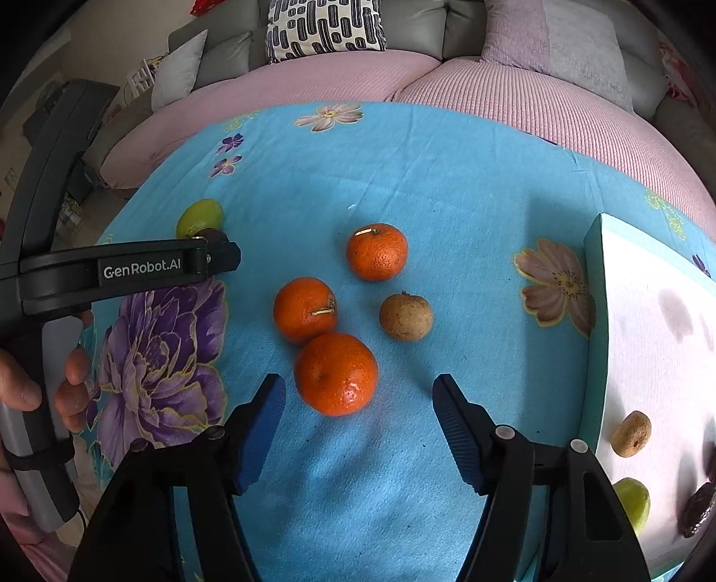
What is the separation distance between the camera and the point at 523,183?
0.183 m

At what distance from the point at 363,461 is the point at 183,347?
139 mm

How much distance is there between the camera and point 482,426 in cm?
7.2

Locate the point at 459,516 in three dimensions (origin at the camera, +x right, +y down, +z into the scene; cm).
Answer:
(4.8, 9.8, 9.5)

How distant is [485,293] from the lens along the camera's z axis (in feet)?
0.482

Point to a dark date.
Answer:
(698, 515)

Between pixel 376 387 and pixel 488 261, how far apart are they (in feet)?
0.339

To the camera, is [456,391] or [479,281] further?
[479,281]

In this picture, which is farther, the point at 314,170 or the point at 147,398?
the point at 314,170

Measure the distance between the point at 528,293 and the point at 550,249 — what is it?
0.046 meters

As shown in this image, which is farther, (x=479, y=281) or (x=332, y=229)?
(x=332, y=229)

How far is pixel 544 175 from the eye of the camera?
18.4 cm

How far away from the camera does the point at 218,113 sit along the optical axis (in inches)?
17.88

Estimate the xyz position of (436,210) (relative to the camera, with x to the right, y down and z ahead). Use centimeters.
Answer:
(5.7, -6.9, 18.2)

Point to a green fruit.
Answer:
(633, 503)

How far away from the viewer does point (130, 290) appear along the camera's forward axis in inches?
3.02

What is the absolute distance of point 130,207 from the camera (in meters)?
0.276

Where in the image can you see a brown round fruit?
[631,434]

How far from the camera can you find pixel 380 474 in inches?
4.41

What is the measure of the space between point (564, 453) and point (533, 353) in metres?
0.082

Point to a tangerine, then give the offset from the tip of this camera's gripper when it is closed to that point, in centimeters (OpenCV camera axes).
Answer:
[337,374], offset (-0.9, -0.9, -1.7)
